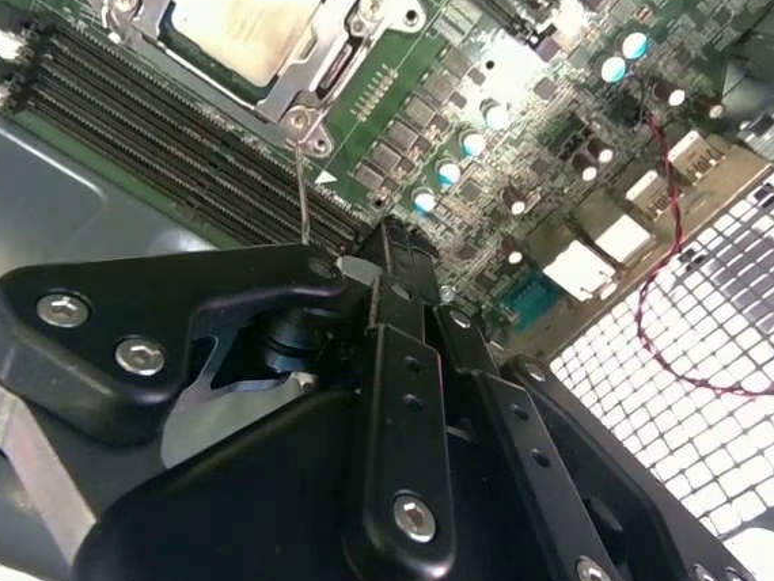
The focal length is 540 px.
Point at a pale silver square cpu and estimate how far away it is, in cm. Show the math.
Position in the image: (247, 14)
Edge pixels: (171, 23), (308, 23)
Size in pixels = 308 - 171 = 137 px
True size ≈ 4.6 cm
Distance from the camera = focal length · true size / size in pixels = 540 · 4.6 / 137 = 18.1 cm
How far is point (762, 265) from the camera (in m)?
0.15
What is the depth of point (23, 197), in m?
0.21
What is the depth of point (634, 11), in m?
0.18
